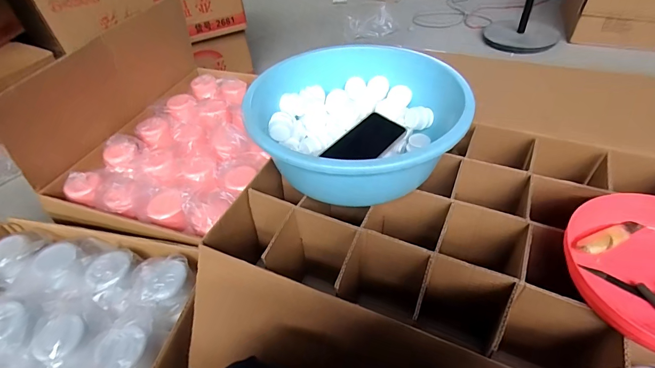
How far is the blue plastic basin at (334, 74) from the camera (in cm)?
61.1
